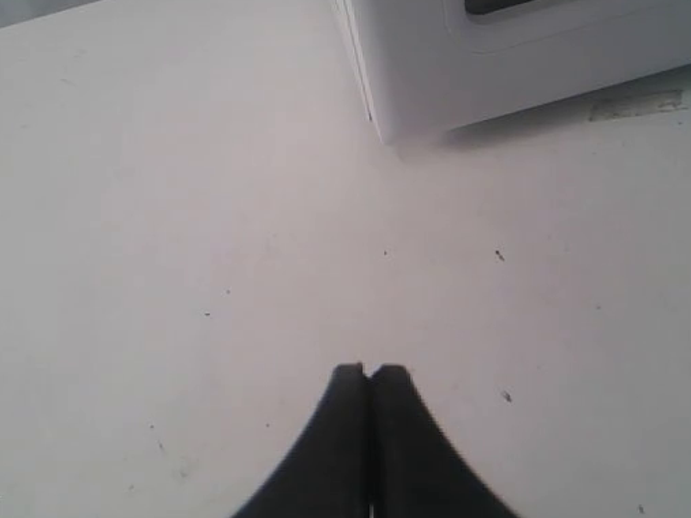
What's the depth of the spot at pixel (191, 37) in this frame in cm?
~56.8cm
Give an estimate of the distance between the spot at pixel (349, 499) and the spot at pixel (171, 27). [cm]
~58.6cm
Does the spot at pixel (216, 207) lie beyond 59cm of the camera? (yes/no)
no
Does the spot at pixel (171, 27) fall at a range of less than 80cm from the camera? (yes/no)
yes
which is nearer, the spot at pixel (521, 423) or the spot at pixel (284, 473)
the spot at pixel (284, 473)
